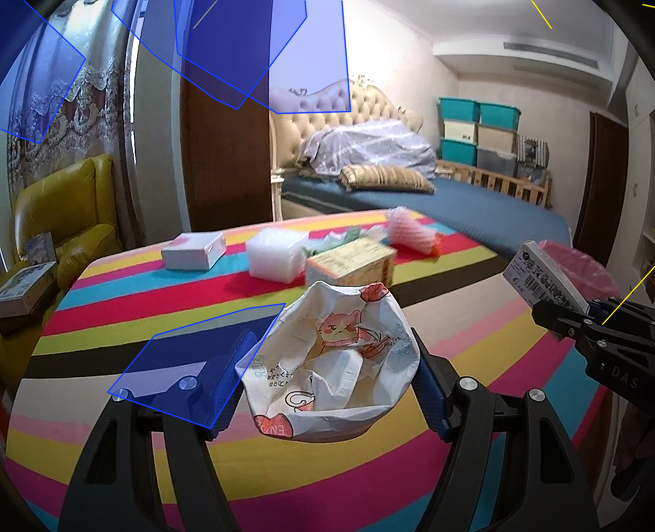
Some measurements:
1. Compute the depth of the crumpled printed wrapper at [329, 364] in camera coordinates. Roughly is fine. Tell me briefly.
It's about 99 millimeters away.
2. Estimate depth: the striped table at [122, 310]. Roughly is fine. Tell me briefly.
The camera is 254 millimeters from the striped table at [122, 310].
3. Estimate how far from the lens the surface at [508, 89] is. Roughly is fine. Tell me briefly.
Depth: 2405 millimeters.
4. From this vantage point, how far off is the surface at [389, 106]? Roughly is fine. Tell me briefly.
I'd estimate 2260 millimeters.
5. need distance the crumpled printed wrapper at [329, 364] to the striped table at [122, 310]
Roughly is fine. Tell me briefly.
That's roughly 320 millimeters.
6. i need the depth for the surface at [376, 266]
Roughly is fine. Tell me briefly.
Around 273 millimeters.
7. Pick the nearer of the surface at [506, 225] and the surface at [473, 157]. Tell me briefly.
The surface at [506, 225] sits closer.
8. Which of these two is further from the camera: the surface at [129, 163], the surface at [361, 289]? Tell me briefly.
The surface at [129, 163] is further.
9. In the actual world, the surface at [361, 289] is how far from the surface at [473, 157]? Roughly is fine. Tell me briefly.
Somewhere around 3609 millimeters.
